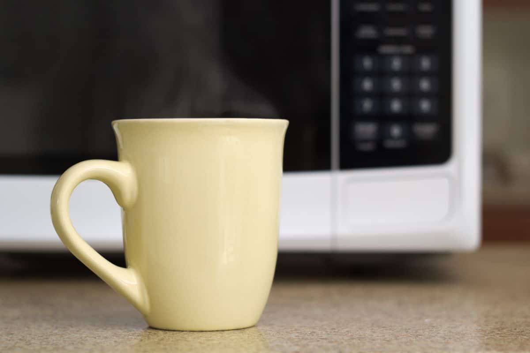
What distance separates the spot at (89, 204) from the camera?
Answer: 0.74 metres, roughly.
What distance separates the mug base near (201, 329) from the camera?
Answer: 0.56 metres, roughly.
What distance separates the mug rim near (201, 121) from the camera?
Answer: 0.55 metres, roughly.
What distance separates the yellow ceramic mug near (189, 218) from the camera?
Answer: 0.55 metres, roughly.
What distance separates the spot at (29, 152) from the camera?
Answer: 0.74 metres, roughly.
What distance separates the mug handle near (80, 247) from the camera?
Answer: 0.55 metres, roughly.
